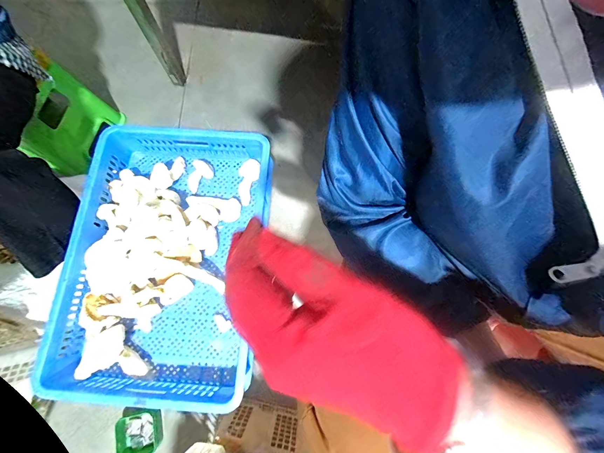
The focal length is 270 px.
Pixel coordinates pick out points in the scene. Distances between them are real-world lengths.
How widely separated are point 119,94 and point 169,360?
40.84 inches

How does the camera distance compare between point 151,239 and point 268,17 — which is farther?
point 268,17

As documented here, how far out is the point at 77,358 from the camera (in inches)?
23.65

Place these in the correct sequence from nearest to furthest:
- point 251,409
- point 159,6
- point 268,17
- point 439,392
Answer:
1. point 439,392
2. point 251,409
3. point 159,6
4. point 268,17

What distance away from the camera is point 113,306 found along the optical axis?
1.955 feet

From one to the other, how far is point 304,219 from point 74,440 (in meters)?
0.861

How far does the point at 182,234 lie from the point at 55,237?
261 mm

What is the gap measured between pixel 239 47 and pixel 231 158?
70.2cm

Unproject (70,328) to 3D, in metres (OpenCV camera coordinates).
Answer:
(-0.511, 0.225, 0.605)

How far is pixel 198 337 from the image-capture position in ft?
2.090

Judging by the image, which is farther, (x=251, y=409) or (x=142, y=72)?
(x=142, y=72)

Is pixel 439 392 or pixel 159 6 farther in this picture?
pixel 159 6

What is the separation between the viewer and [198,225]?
0.659 metres

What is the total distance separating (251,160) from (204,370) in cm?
51.5

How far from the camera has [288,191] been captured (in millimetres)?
883

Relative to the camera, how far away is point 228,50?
3.688 ft

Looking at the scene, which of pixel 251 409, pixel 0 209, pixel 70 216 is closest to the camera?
pixel 0 209

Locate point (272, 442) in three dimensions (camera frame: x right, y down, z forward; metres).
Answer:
(-0.066, 0.488, 0.619)

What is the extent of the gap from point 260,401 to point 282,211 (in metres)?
0.539

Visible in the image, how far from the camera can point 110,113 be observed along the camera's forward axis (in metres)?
0.918

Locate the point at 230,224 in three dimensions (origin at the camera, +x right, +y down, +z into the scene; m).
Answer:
(-0.184, -0.004, 0.705)

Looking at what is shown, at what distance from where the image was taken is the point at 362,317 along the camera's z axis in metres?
0.121

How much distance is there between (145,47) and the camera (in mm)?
1080
